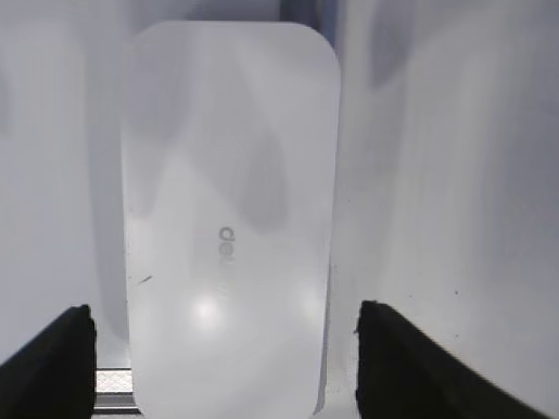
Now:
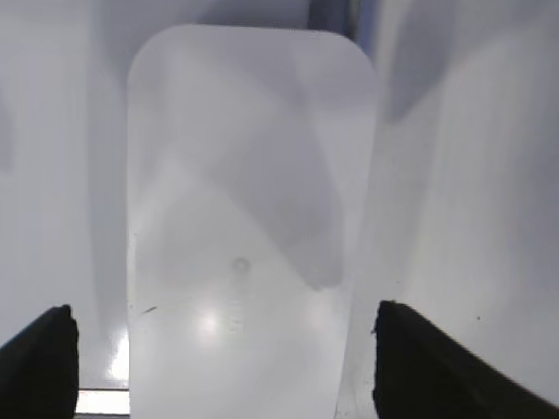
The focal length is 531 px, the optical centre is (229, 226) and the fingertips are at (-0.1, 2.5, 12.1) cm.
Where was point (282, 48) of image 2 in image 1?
[255, 39]
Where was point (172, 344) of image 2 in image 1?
[168, 313]
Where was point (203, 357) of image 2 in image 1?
[197, 331]
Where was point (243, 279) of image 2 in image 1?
[228, 253]
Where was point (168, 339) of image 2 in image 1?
[164, 308]
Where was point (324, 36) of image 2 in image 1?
[292, 27]
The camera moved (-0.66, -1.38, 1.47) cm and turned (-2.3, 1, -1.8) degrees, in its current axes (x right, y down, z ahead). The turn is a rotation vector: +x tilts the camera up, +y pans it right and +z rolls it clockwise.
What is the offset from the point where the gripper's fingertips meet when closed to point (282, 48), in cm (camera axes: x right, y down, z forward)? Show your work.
In image 1: (255, 39)
Lens distortion: small
Corrected for the turn = (255, 39) rotated by (2.3, -1, 1.8) degrees = (252, 16)
Shift in y = 16 - 48 = -32 px
Pixels from centre = 16 - 226 = -210 px
Depth = (focal length * move down - pixels from centre * move ahead) / shift = (531 * (-1.38) - (-210) * 1.47) / (-32) = (-732.78 - (-308.7)) / (-32) = -424.08 / (-32) = 13.3 cm
Right of the camera = (x - centre x) * depth / focal length = (282 - 229) * 13.3 / 531 = 1.3 cm
Down from the camera = (y - centre y) * depth / focal length = (48 - 226) * 13.3 / 531 = -4.5 cm
Offset = (right, down, depth) - fingertips = (1.3, -4.5, 13.3) - (-0.1, 2.5, 12.1) = (1.4, -7.0, 1.2) cm
Between the fingers? no
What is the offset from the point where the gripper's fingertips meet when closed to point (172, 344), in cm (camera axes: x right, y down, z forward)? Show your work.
In image 1: (168, 313)
Lens distortion: small
Corrected for the turn = (168, 313) rotated by (2.3, -1, 1.8) degrees = (157, 289)
Shift in y = 289 - 344 = -55 px
Pixels from centre = 289 - 226 = 63 px
Depth = (focal length * move down - pixels from centre * move ahead) / shift = (531 * (-1.38) - 63 * 1.47) / (-55) = (-732.78 - 92.61) / (-55) = -825.39 / (-55) = 15.0 cm
Right of the camera = (x - centre x) * depth / focal length = (172 - 229) * 15.0 / 531 = -1.6 cm
Down from the camera = (y - centre y) * depth / focal length = (344 - 226) * 15.0 / 531 = 3.3 cm
Offset = (right, down, depth) - fingertips = (-1.6, 3.3, 15.0) - (-0.1, 2.5, 12.1) = (-1.5, 0.8, 2.9) cm
Between the fingers? no
